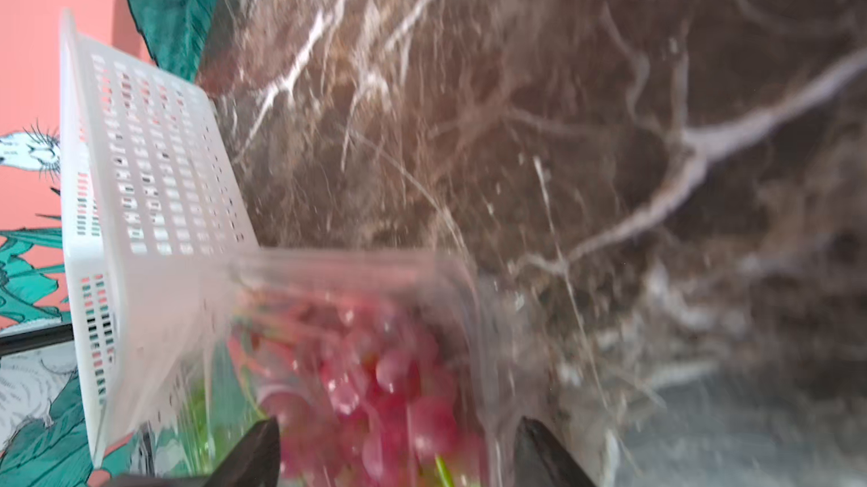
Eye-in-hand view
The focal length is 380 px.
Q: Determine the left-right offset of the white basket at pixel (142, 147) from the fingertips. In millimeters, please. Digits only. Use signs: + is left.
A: +176
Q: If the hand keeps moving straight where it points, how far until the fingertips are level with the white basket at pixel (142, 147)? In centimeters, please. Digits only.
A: 19.5
